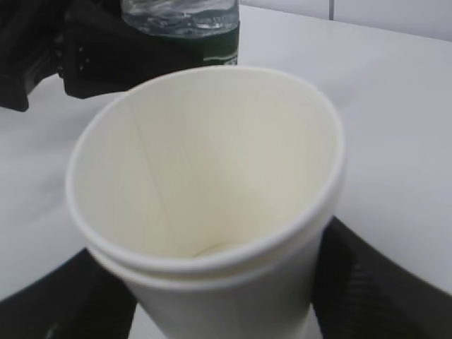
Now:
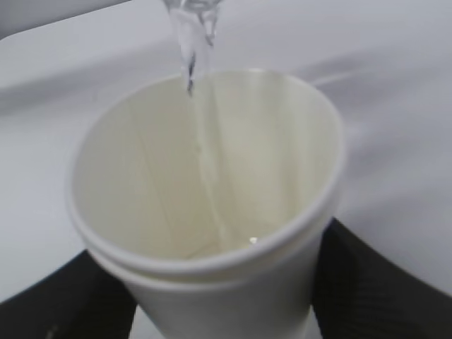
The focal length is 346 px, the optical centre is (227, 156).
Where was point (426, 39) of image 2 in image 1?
[261, 46]
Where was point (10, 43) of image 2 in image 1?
out of view
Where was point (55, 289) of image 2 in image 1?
on the gripper
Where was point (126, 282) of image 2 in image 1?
on the gripper
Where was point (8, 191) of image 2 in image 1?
out of view
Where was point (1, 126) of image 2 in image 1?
out of view
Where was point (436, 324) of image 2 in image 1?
on the gripper
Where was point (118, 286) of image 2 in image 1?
on the gripper
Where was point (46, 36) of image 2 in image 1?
out of view
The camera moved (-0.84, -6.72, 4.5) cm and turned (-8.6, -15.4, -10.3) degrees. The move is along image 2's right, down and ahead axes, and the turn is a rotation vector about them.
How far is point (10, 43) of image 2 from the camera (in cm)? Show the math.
Match in image 1: out of view, so can't triangulate
Depth by eye ≈ 58.5 cm
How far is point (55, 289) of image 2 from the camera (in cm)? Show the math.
Match in image 1: it moves with the camera, so can't triangulate
Depth by eye ≈ 7.2 cm
